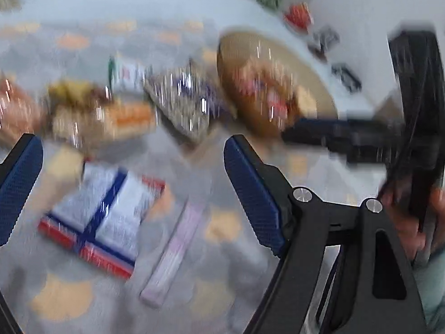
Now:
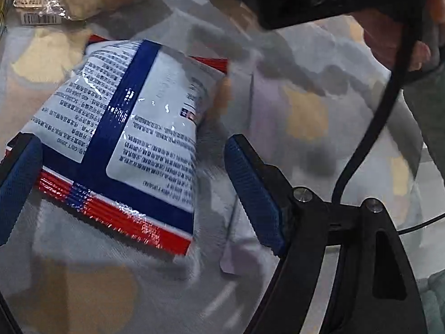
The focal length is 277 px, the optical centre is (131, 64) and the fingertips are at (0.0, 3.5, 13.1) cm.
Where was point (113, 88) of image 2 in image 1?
[103, 195]
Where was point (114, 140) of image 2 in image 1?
[100, 221]
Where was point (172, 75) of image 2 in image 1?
[133, 193]
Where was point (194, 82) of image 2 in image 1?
[144, 198]
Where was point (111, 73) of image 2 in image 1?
[103, 187]
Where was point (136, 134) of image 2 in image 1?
[111, 219]
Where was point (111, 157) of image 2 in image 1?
[98, 230]
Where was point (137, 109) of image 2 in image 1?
[113, 206]
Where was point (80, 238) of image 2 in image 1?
[71, 267]
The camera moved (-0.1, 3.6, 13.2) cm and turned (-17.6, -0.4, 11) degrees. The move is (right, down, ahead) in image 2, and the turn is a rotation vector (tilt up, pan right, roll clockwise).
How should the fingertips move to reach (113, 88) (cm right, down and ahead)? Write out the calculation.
Same point in image 1: (103, 195)
Lens distortion: too large to triangulate
Depth by eye ≈ 12.3 cm
Right of the camera = (x - centre x) × depth / focal length = (113 - 131) × 12.3 / 277 = -0.8 cm
Down from the camera = (y - centre y) × depth / focal length = (88 - 64) × 12.3 / 277 = 1.1 cm
From the fingertips = (right, down, depth) - fingertips = (-0.8, 1.1, 12.3) - (0.0, 3.5, 13.1) = (-0.8, -2.4, -0.8) cm
Between the fingers? no
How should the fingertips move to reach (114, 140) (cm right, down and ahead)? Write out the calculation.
Same point in image 1: (100, 221)
Lens distortion: too large to triangulate
Depth by eye ≈ 11.4 cm
Right of the camera = (x - centre x) × depth / focal length = (114 - 131) × 11.4 / 277 = -0.7 cm
Down from the camera = (y - centre y) × depth / focal length = (140 - 64) × 11.4 / 277 = 3.1 cm
From the fingertips = (right, down, depth) - fingertips = (-0.7, 3.1, 11.4) - (0.0, 3.5, 13.1) = (-0.7, -0.4, -1.7) cm
Between the fingers? yes
